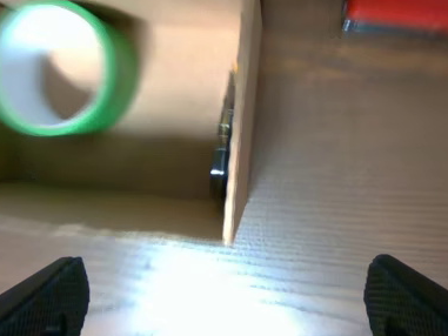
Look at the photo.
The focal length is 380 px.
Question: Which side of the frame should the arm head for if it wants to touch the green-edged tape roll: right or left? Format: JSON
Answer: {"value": "left"}

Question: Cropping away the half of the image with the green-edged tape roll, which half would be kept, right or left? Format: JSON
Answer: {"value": "right"}

